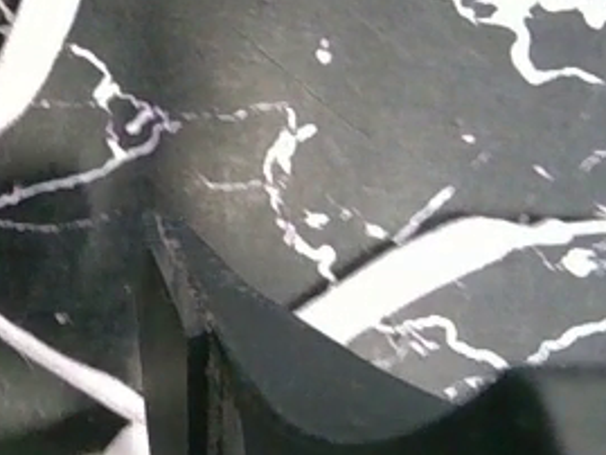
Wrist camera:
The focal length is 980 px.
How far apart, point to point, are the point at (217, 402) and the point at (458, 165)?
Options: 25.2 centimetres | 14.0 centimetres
14.0 centimetres
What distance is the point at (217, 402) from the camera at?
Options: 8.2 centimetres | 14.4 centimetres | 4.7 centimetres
8.2 centimetres
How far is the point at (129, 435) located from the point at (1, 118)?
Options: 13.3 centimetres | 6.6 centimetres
6.6 centimetres
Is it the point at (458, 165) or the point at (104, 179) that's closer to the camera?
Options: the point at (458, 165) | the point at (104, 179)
the point at (104, 179)
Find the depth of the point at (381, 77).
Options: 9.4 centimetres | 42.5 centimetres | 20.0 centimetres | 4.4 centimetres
20.0 centimetres
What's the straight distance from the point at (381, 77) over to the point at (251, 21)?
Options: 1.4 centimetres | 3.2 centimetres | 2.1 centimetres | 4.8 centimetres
3.2 centimetres
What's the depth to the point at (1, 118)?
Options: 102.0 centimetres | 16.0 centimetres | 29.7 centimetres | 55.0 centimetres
16.0 centimetres
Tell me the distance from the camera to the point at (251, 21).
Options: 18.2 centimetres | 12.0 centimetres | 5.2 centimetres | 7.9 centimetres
18.2 centimetres
